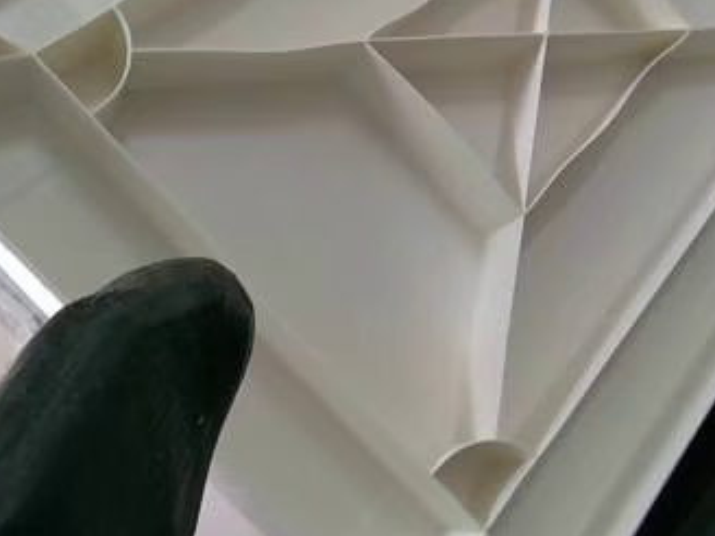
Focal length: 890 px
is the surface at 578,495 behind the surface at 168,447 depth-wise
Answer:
yes
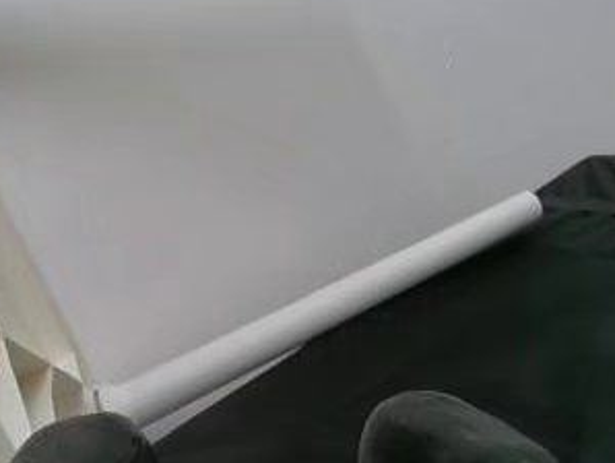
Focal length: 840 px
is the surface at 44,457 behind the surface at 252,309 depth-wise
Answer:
no
